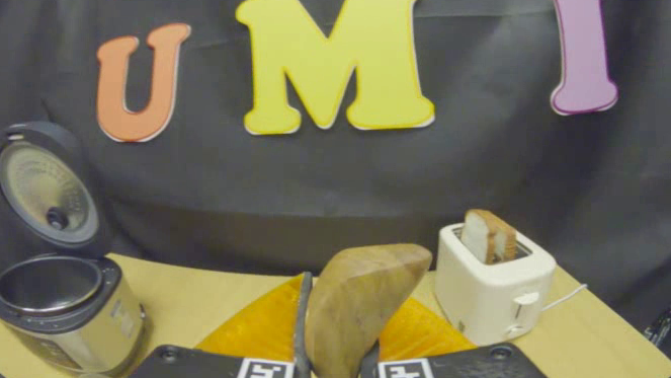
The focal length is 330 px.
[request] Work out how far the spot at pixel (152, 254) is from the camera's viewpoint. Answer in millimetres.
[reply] 756
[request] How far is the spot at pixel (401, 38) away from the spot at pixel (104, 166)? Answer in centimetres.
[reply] 78.0
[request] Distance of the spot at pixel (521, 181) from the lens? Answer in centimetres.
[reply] 53.8
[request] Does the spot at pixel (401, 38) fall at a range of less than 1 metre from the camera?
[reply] yes
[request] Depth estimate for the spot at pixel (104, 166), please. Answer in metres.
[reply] 0.711
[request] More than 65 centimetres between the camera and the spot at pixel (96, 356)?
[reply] no
